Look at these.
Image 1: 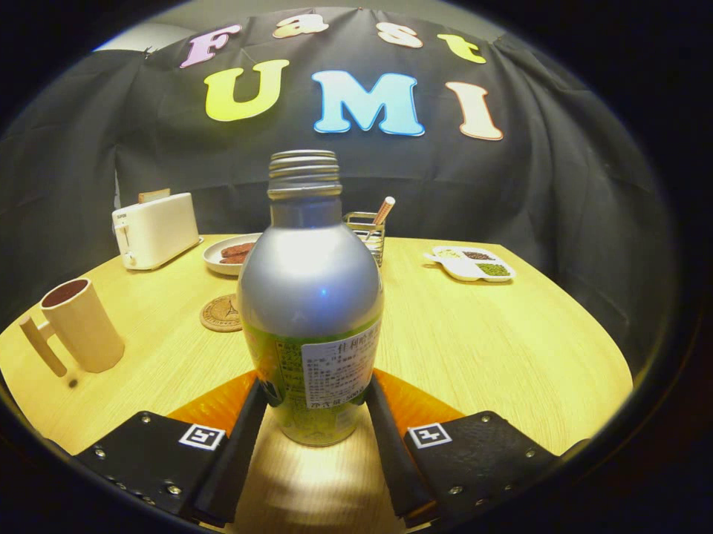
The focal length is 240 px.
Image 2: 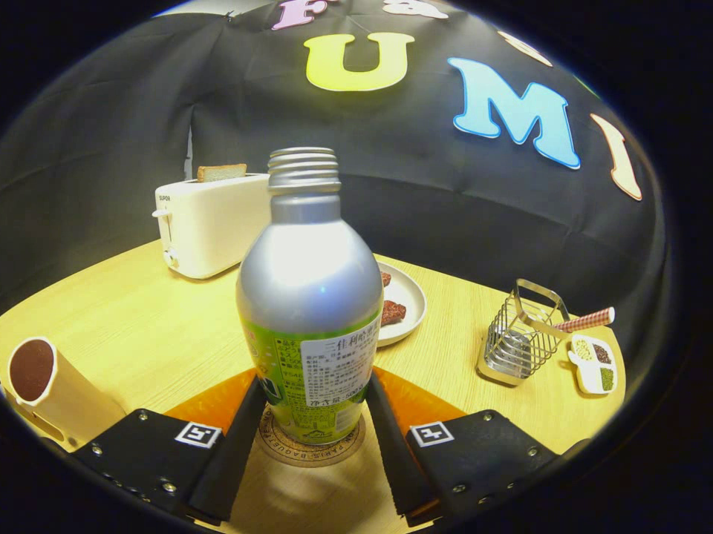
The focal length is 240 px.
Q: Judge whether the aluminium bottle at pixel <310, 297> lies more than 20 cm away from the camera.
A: No.
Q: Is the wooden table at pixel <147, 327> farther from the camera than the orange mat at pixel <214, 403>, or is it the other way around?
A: wooden table
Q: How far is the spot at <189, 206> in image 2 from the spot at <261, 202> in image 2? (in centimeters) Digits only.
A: 15.8
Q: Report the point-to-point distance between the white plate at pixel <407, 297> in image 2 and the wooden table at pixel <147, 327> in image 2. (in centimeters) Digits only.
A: 35.2
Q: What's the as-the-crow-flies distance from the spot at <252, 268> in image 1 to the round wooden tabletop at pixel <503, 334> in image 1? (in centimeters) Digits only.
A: 27.1
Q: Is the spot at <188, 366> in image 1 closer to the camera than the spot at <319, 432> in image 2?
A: No.
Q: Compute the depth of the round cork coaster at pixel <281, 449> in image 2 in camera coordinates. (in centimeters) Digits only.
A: 11.1
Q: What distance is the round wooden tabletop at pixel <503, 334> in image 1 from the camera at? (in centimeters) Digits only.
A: 23.2
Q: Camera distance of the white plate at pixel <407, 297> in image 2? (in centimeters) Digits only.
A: 31.3
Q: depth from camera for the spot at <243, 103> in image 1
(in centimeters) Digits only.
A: 54.6
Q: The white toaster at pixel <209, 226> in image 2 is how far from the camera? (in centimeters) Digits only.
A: 31.5
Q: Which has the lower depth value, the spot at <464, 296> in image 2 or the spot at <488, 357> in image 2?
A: spot at <488, 357> in image 2
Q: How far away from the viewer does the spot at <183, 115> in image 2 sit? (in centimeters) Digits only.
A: 57.4
